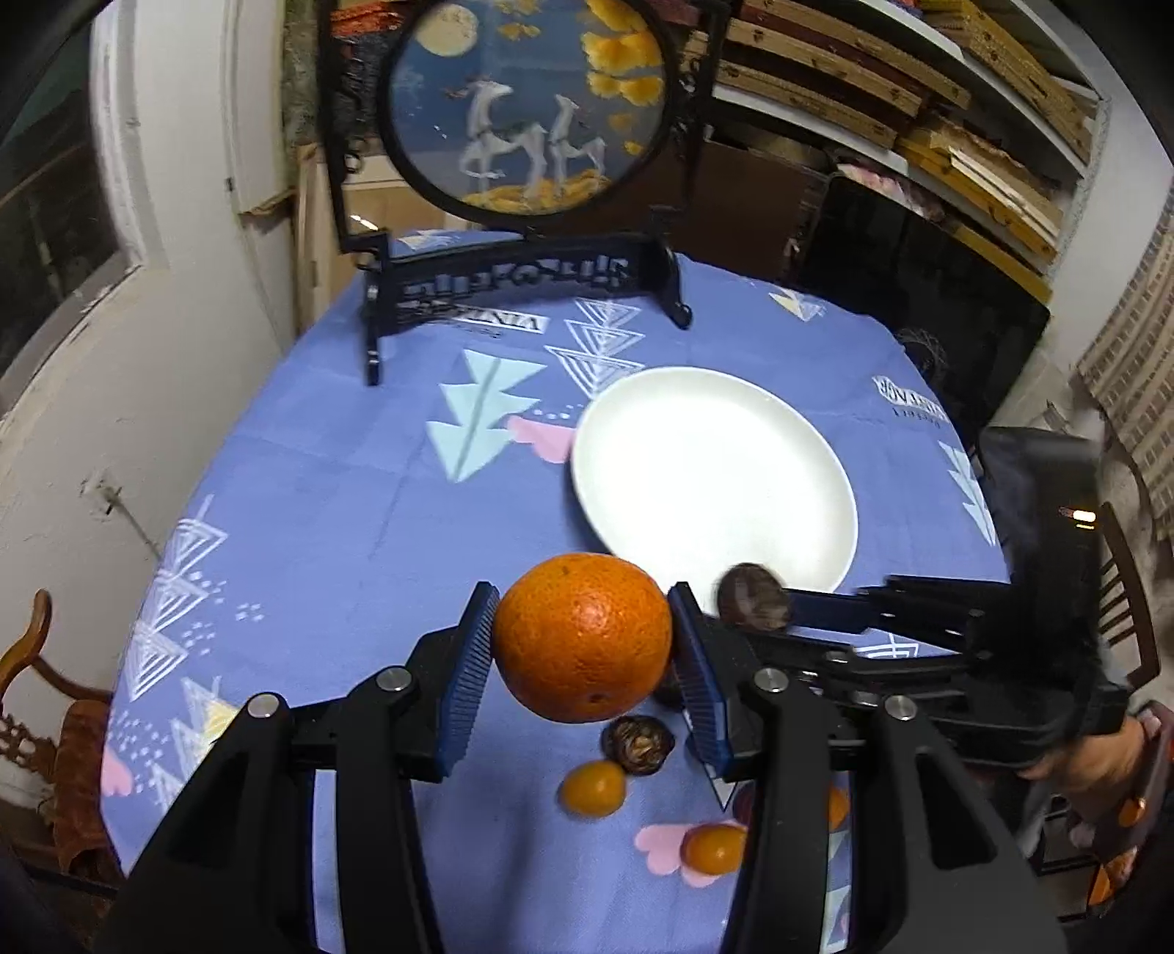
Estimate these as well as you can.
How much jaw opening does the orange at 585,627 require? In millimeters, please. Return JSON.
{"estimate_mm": 42}
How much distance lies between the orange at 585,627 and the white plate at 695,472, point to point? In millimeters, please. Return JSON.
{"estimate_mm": 310}
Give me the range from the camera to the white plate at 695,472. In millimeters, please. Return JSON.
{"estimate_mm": 384}
